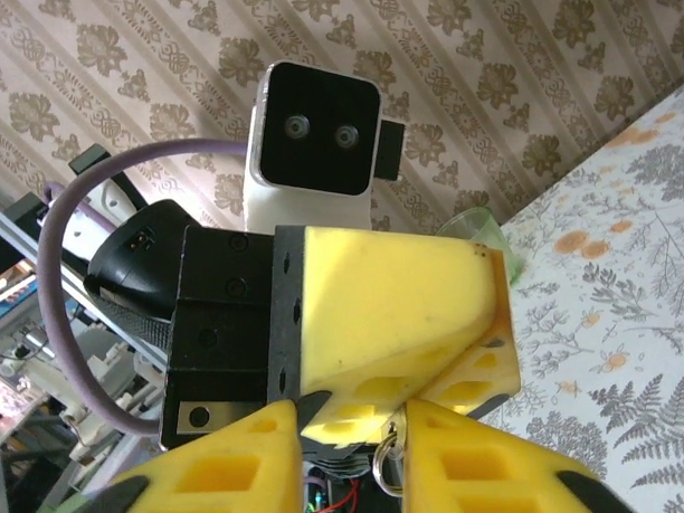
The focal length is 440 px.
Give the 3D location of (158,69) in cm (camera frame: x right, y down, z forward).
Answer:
(-26.7, -27.1, 63.2)

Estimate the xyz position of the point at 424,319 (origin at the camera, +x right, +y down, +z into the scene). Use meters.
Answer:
(0.014, 0.011, 0.075)

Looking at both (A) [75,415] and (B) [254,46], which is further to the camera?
(A) [75,415]

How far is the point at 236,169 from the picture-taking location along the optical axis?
68.3 cm

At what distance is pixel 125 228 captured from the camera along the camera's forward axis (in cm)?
19.8

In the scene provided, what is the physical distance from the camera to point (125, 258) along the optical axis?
0.642 feet

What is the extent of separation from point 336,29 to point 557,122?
1.238 ft

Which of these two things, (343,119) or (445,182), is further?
(445,182)

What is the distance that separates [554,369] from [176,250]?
1.149 feet

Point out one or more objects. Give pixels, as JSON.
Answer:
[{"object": "padlock", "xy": [378, 466]}]

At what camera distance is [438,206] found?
724 millimetres

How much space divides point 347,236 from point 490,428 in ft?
0.144

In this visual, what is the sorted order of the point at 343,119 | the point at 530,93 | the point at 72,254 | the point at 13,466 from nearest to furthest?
the point at 343,119 → the point at 72,254 → the point at 530,93 → the point at 13,466

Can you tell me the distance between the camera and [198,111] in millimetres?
653

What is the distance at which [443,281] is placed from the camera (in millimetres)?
75

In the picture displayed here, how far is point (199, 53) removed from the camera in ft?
2.063

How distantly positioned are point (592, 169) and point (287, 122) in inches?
23.43

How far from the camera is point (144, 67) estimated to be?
0.630m
